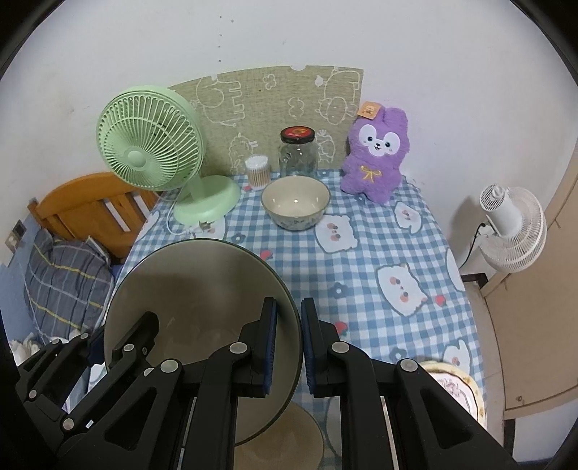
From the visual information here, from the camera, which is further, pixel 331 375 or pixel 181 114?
pixel 181 114

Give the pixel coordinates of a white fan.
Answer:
[509, 231]

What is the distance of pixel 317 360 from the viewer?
0.235 feet

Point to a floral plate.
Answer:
(458, 387)

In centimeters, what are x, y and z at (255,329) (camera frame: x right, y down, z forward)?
(-1.4, 3.5, 9.2)

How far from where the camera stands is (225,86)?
38.0 centimetres

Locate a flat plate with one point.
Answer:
(282, 441)

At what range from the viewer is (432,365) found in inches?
8.59

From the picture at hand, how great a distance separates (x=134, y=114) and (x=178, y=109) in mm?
69

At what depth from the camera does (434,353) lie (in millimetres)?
262

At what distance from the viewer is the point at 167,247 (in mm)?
134

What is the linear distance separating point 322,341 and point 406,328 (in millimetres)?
289

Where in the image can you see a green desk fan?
(151, 152)

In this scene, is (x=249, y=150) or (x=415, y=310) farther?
(x=249, y=150)

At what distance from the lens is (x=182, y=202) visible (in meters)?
0.49

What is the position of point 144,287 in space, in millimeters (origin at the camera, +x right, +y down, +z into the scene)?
(-101, 28, 132)

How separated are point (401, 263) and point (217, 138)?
49.8 centimetres

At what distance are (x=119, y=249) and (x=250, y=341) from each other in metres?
1.02

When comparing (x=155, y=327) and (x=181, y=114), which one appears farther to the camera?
(x=181, y=114)

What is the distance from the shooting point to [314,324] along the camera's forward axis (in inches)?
3.65

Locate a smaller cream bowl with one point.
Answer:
(296, 206)

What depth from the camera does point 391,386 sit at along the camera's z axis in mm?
61
